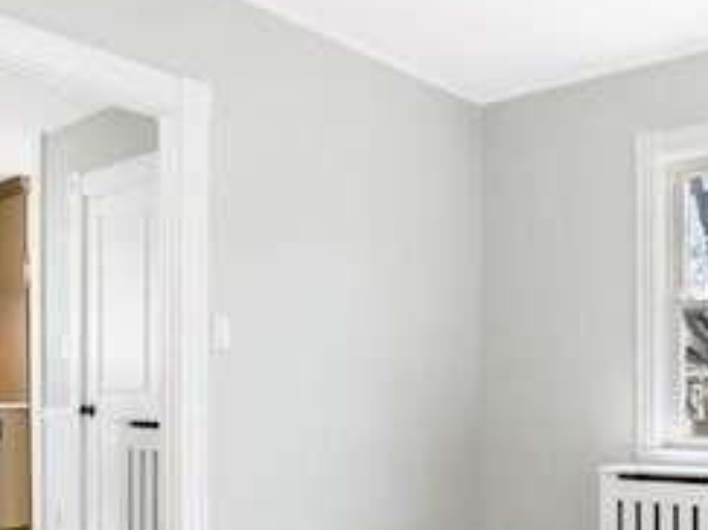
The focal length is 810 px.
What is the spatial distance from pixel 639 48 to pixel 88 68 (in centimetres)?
237

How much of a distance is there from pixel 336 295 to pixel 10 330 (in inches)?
160

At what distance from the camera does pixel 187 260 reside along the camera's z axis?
3.55 m

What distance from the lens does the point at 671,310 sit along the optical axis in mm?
3858

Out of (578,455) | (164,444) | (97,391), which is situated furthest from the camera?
(97,391)

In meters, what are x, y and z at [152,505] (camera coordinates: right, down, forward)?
(-0.85, 1.09, 3.87)

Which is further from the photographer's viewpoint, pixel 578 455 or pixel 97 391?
pixel 97 391

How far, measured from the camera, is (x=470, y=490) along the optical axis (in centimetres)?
450

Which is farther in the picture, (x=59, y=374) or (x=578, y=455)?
(x=59, y=374)

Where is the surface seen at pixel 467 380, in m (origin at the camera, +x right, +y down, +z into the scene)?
(0.65, 0.66, 4.60)

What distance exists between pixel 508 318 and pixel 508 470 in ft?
2.82

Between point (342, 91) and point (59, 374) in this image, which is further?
point (59, 374)

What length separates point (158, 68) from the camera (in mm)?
3582

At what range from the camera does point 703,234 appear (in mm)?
3835

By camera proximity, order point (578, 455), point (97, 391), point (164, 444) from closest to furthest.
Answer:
1. point (164, 444)
2. point (578, 455)
3. point (97, 391)

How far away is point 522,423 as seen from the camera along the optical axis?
14.4 feet

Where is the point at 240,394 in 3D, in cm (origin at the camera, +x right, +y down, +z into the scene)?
(-44, 56, 363)

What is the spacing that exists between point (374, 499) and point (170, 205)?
1.63 m

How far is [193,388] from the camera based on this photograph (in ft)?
11.4

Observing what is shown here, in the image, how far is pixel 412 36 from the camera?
4135 mm

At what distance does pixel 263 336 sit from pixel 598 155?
1.94 meters

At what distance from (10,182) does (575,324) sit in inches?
188

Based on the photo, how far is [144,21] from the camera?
141 inches
